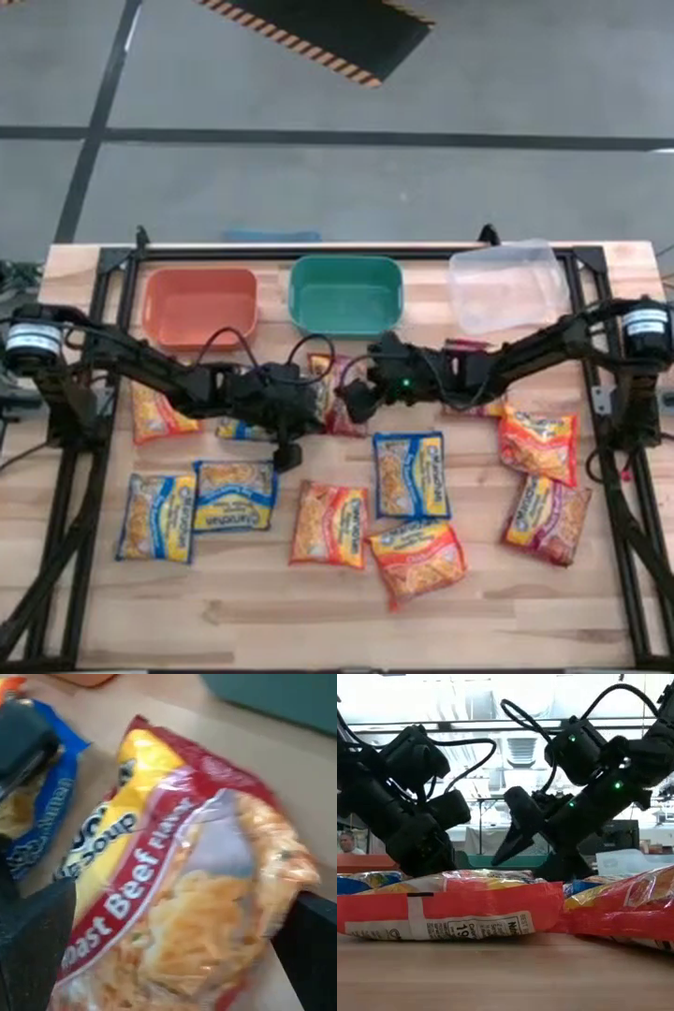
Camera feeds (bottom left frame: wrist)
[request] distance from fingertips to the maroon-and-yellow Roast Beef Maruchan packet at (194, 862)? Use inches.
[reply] 0.7 inches away.
